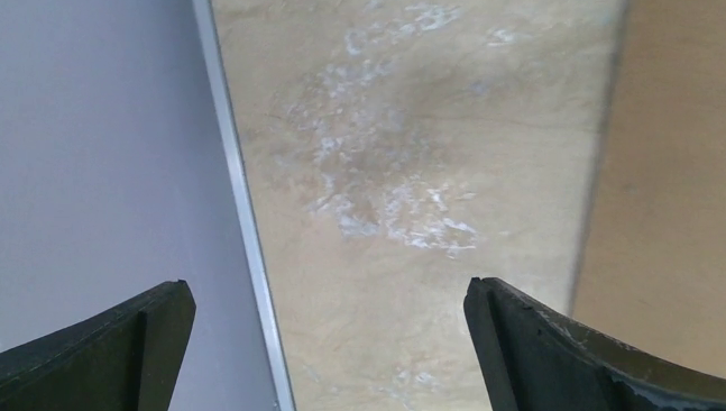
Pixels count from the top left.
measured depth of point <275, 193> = 267 millimetres
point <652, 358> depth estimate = 85 millimetres
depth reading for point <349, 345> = 277 millimetres
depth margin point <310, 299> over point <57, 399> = 197 millimetres
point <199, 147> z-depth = 278 millimetres
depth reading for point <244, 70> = 255 millimetres
